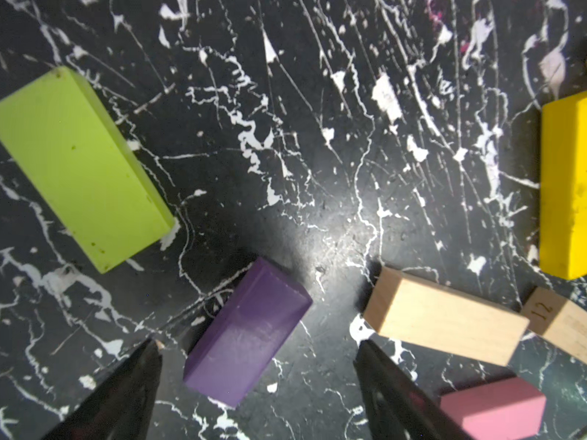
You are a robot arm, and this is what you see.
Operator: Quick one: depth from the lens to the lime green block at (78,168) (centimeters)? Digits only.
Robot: 7.4
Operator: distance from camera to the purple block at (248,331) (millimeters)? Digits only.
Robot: 106
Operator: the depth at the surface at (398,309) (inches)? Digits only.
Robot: 5.0
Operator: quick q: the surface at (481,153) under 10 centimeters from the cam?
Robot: No.
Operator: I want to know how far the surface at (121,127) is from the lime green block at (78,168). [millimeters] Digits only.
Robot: 23
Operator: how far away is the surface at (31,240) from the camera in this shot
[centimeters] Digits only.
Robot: 8.7
